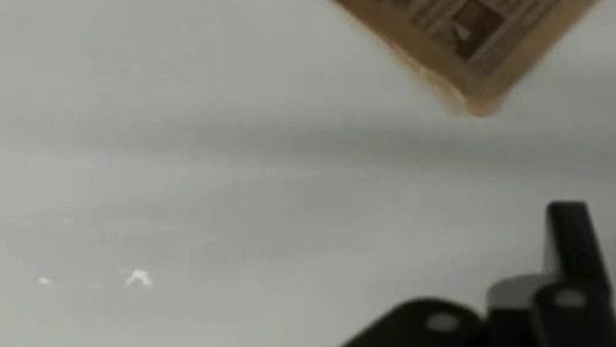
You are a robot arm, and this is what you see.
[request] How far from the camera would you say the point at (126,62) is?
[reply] 20.8 cm.
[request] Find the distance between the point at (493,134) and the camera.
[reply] 21.8 cm.
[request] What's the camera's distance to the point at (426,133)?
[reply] 21.8 cm.
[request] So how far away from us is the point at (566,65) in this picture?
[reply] 20.5 cm.
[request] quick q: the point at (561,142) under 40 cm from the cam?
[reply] Yes.
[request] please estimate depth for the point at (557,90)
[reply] 21.0 cm.
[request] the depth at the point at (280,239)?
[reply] 24.0 cm.
